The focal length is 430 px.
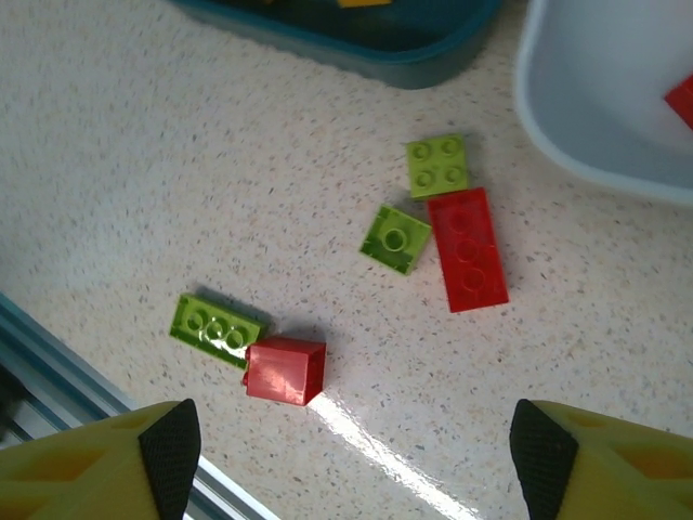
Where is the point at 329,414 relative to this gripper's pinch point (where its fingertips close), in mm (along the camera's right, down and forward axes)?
(-13, 62, 180)

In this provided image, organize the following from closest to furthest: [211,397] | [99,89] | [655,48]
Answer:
[655,48], [211,397], [99,89]

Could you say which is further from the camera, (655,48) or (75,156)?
(75,156)

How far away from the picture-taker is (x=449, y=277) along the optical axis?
0.232 m

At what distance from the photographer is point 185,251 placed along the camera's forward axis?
30.2cm

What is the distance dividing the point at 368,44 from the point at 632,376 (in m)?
0.247

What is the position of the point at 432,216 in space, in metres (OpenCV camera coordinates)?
(0.047, -0.027, 0.235)

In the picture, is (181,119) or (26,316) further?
(26,316)

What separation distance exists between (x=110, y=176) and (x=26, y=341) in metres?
0.159

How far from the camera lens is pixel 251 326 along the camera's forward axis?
277 millimetres

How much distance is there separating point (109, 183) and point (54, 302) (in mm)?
107

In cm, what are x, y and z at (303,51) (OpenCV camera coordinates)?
(-2.6, -12.5, 24.8)

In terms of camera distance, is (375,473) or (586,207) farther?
(375,473)

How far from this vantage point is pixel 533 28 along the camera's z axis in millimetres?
181

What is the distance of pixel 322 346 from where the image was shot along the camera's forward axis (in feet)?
0.882

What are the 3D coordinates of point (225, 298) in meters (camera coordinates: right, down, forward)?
(-0.085, 0.024, 0.294)

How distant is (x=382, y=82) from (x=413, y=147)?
4.9cm

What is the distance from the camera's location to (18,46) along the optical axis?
1.139 feet

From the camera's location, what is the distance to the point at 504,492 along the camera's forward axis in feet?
0.802

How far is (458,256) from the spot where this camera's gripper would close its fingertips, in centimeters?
15.5

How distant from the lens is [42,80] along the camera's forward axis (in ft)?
1.115

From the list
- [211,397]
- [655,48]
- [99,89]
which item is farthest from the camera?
[99,89]

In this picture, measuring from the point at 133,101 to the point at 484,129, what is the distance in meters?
0.255

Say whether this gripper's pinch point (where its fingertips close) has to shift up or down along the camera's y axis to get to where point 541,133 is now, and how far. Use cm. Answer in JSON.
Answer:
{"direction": "up", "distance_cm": 9.1}

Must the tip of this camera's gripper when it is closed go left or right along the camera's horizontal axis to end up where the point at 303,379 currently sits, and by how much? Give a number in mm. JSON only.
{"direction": "left", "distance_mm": 27}

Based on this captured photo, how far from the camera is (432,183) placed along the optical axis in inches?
9.38

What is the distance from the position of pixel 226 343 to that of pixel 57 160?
0.692 ft
